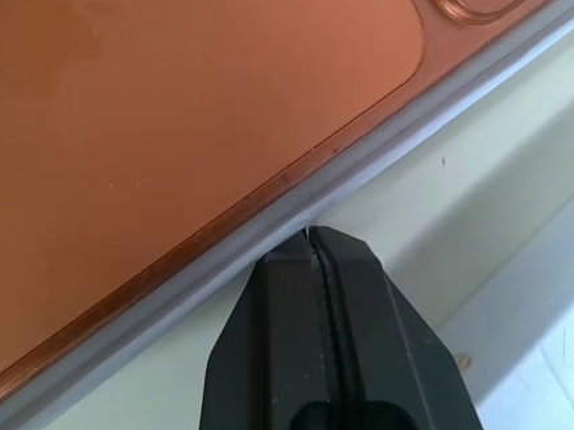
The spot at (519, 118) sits 123 mm from the camera.
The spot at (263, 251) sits 86 mm from the camera.
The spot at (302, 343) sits 64 mm from the camera.
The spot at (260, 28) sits 84 mm from the camera.
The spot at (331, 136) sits 90 mm from the camera.
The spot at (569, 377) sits 119 mm from the camera.
